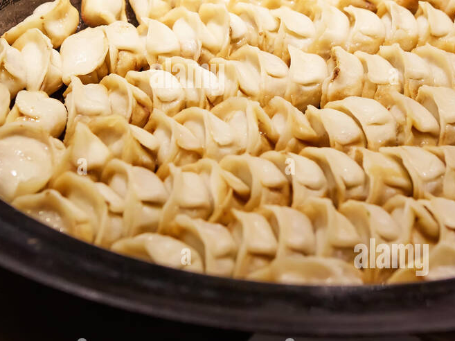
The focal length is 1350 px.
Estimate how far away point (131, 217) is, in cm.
93.1
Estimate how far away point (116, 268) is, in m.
0.821
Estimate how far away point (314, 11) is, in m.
1.177
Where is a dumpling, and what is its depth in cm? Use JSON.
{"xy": [12, 159], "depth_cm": 98.1}
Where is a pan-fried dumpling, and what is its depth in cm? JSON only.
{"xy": [309, 272], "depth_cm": 89.5}
